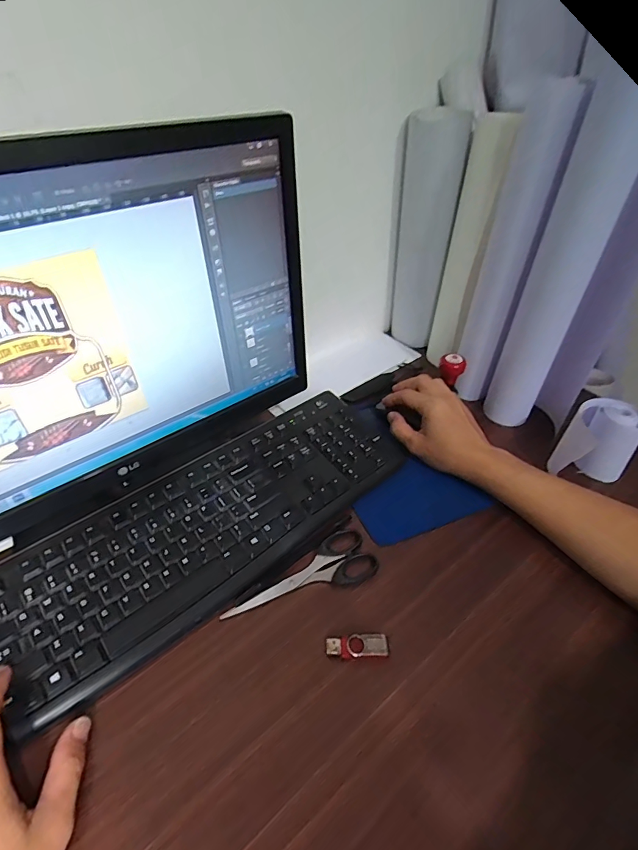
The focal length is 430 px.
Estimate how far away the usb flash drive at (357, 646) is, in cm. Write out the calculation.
Edge pixels: (325, 648), (388, 644)
True span across the line of sight ~ 5.4 cm
Apparent span = sqrt((388 - 325)**2 + (648 - 644)**2) = 63 px
Distance from the camera = focal length * true span / apparent span = 430 * 5.4 / 63 = 36.9 cm
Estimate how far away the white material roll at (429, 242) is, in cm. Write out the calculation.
Edge pixels: (443, 106), (403, 344)
True span across the line of sight ~ 35.1 cm
Apparent span = sqrt((443 - 403)**2 + (344 - 106)**2) = 241 px
Distance from the camera = focal length * true span / apparent span = 430 * 35.1 / 241 = 62.6 cm
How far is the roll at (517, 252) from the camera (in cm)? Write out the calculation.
Edge pixels: (570, 76), (459, 394)
True span across the line of sight ~ 39.7 cm
Apparent span = sqrt((570 - 459)**2 + (394 - 76)**2) = 337 px
Distance from the camera = focal length * true span / apparent span = 430 * 39.7 / 337 = 50.7 cm
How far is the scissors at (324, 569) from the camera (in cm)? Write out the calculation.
Edge pixels: (220, 620), (361, 536)
True span across the line of sight ~ 15.8 cm
Apparent span = sqrt((361 - 220)**2 + (620 - 536)**2) = 164 px
Distance from the camera = focal length * true span / apparent span = 430 * 15.8 / 164 = 41.4 cm
